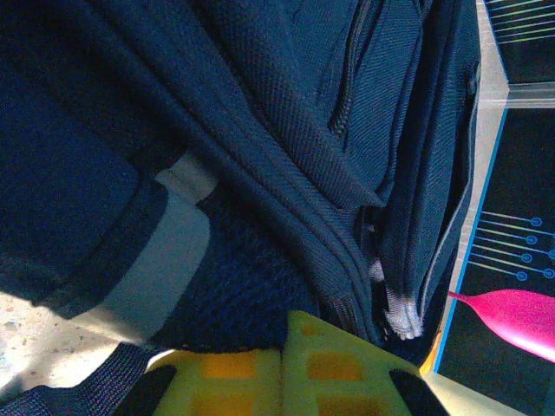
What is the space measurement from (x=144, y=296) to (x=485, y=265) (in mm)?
790

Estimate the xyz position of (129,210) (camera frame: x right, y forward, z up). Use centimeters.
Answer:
(-2.8, 6.4, 0.0)

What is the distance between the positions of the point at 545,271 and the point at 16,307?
31.49 inches

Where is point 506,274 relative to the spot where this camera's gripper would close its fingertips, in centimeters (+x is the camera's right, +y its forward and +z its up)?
(46.0, 58.1, -10.1)

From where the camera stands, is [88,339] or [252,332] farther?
[88,339]

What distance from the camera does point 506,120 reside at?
0.718m

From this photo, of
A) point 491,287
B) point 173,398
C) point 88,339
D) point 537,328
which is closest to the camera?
point 173,398

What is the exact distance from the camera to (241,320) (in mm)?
72

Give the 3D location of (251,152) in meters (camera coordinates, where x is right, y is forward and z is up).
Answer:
(-0.007, 0.091, 0.015)

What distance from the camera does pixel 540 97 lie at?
66.5cm

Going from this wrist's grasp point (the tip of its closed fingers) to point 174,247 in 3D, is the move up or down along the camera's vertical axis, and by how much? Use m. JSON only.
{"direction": "up", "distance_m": 0.026}

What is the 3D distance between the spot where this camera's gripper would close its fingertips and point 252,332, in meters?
0.024

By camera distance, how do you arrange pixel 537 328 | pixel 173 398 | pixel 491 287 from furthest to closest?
pixel 491 287
pixel 537 328
pixel 173 398

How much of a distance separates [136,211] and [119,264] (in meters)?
0.010

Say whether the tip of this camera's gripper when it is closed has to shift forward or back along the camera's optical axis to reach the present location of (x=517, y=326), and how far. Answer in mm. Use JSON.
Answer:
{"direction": "forward", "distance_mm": 364}

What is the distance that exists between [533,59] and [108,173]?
2.553 feet

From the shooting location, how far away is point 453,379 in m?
0.683

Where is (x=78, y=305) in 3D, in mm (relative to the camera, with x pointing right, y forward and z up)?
(-36, 60, -18)

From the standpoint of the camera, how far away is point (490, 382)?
0.645 meters

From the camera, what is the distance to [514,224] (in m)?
0.679

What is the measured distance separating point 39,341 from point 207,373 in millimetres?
125

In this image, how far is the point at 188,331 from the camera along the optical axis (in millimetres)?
68

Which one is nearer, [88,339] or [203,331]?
[203,331]

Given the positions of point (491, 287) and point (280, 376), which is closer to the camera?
point (280, 376)

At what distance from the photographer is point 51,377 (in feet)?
0.493

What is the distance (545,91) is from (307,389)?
0.839m

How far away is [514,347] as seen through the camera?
633mm
